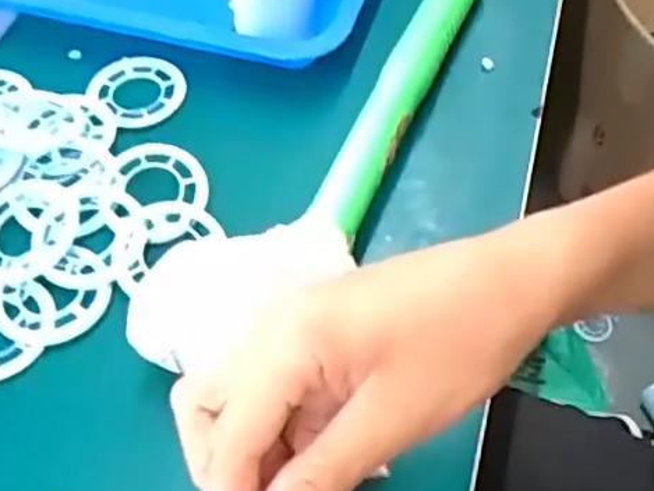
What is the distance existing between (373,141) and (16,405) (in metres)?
0.21

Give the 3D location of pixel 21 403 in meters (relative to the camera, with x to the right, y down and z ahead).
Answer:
(-0.139, 0.072, 0.376)

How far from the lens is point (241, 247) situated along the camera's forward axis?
37.4cm

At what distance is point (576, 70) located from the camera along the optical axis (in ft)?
3.42

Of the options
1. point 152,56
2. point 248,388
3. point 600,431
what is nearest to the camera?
point 248,388

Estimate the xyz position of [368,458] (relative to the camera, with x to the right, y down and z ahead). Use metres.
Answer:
(0.013, 0.068, 0.263)

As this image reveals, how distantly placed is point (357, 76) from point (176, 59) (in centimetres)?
12.2

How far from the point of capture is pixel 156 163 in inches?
17.37

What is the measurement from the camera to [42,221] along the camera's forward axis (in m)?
0.42

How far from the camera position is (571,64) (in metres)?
1.03

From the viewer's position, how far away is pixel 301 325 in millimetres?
258

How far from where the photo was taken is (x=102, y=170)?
0.44 metres

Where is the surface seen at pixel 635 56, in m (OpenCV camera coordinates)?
(0.405, -0.248, 1.044)

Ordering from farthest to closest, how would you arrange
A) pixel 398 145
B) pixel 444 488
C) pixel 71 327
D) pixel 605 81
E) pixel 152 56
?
1. pixel 605 81
2. pixel 152 56
3. pixel 398 145
4. pixel 71 327
5. pixel 444 488

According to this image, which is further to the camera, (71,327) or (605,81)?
(605,81)

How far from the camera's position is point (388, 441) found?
263mm

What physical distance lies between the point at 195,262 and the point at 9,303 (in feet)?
0.35

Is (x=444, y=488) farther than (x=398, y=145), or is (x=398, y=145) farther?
(x=398, y=145)

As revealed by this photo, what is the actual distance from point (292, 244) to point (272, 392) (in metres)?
0.12

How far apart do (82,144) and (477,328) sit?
27.3 centimetres

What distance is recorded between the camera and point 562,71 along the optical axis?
3.336 feet

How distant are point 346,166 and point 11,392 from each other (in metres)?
0.19

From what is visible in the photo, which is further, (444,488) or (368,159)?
(368,159)
